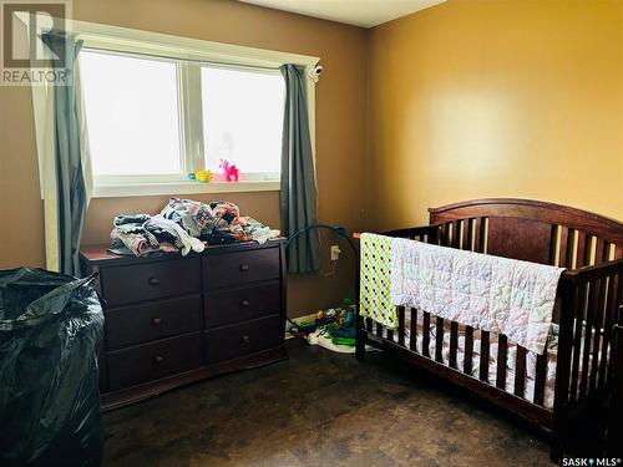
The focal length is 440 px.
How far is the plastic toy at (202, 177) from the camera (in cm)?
286.0
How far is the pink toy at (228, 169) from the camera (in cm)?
298.2
